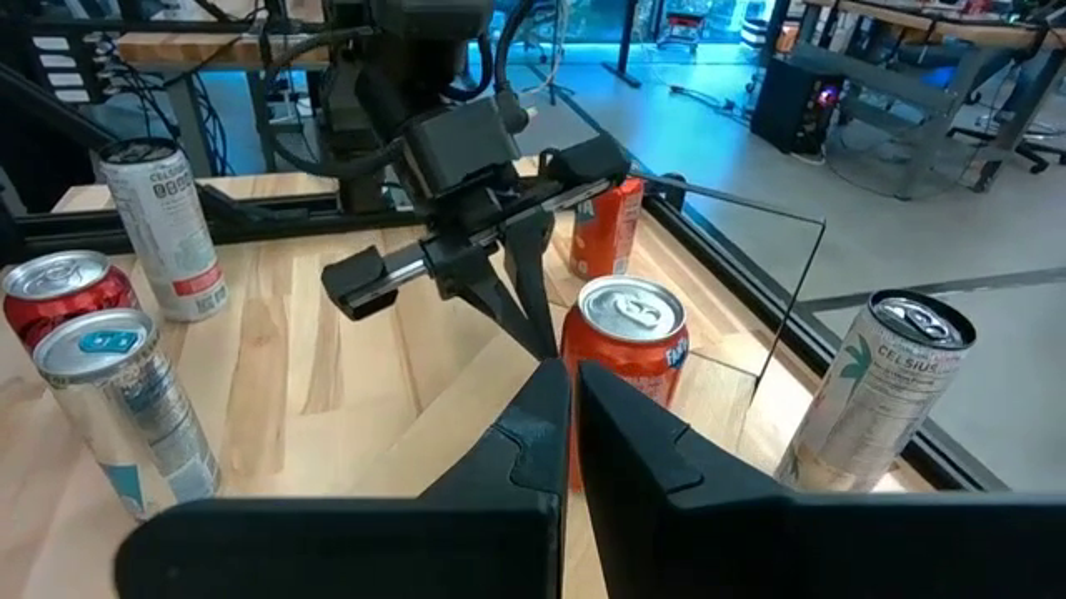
Any idea how far the orange can near [608, 213] is from the pale can near [145, 172] in inches? -> 15.4in
What size is the pale can near [145, 172] along its longest edge in inches? -> 6.2in
